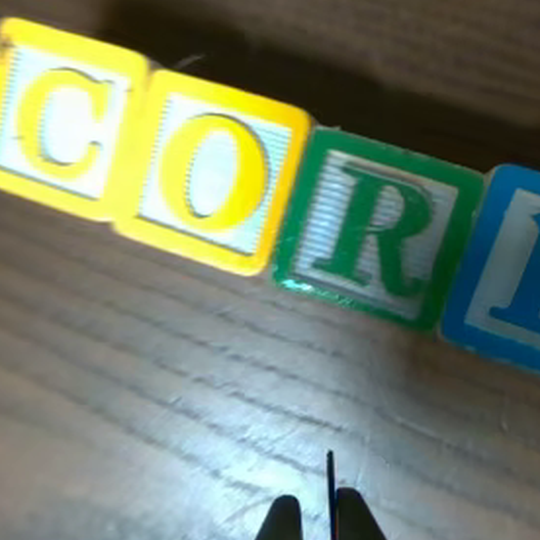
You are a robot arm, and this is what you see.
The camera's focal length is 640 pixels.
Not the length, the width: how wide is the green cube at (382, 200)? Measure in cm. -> About 2.9cm across.
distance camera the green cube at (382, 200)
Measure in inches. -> I'd say 4.0in.
